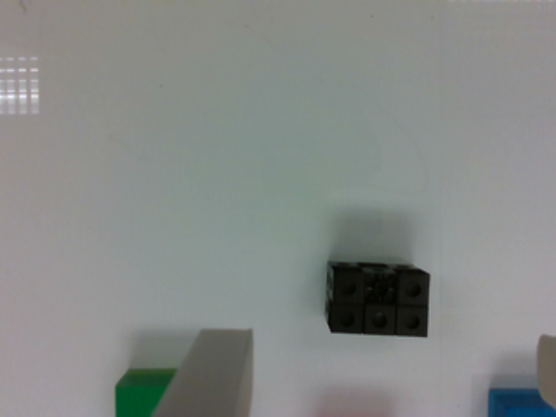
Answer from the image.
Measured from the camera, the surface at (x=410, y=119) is 348 millimeters away.
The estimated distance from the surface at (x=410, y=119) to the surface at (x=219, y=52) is 131 millimeters.
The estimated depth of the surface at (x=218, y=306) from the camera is 350 millimeters.
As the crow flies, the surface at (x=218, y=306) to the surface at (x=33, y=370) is 127 millimeters.
